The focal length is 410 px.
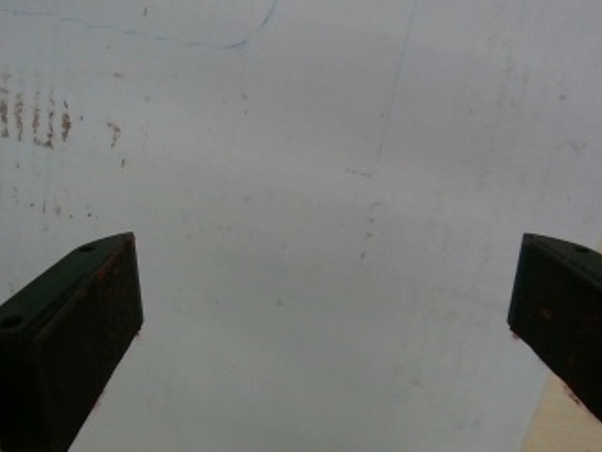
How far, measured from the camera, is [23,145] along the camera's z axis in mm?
278

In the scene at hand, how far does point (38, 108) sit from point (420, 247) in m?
0.270

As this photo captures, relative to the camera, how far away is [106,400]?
30.3 centimetres

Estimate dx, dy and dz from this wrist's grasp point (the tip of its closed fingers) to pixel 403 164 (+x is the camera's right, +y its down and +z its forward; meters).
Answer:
(0.056, -0.043, 0.133)

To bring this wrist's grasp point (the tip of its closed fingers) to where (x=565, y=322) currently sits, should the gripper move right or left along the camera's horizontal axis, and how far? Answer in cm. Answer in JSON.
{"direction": "right", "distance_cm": 4.7}

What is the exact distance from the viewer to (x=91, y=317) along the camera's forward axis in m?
0.070

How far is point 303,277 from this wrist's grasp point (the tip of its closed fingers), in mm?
156

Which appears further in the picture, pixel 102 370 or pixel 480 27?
pixel 480 27

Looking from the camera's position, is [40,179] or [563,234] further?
[40,179]

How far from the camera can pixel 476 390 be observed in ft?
0.858

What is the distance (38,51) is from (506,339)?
1.164 ft

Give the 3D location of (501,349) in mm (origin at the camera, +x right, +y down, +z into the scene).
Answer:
(123, 76, 255)

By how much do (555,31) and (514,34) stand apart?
0.067 ft

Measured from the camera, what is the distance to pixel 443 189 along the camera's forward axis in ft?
0.803

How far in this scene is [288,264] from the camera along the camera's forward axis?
0.871 ft

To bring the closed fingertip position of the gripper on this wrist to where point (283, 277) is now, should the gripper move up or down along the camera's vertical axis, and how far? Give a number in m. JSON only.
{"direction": "down", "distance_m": 0.027}

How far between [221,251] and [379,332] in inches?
4.54

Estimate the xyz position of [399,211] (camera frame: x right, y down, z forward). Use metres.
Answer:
(0.060, -0.009, 0.251)

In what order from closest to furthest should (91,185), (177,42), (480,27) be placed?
(480,27)
(177,42)
(91,185)

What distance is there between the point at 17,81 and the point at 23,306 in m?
0.281

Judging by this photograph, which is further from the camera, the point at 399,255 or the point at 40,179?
the point at 40,179

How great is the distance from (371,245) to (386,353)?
71mm

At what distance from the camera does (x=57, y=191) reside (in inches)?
11.03

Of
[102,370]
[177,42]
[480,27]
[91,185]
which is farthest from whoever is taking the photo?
[91,185]

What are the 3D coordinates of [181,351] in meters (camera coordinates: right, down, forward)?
(-0.085, 0.089, 0.287)

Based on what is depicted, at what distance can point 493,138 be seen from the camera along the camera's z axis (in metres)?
0.236

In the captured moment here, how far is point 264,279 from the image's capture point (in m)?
0.270
